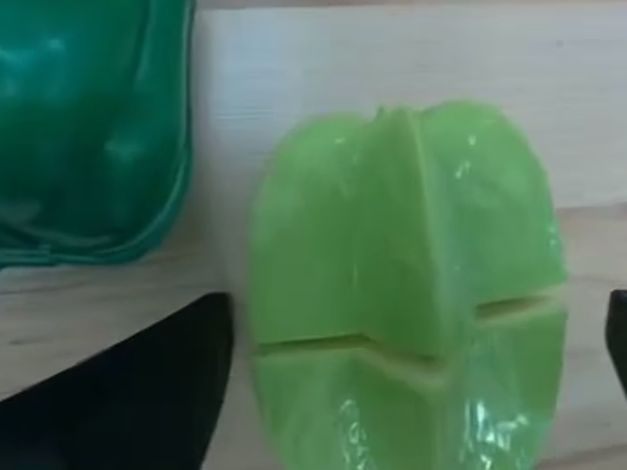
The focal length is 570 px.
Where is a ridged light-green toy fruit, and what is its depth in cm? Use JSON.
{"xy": [401, 306], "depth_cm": 7.4}
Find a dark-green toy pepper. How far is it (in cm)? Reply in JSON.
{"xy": [2, 96], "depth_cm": 6.0}
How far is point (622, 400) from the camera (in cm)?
12.5
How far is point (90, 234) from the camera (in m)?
0.074
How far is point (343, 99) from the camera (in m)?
0.110
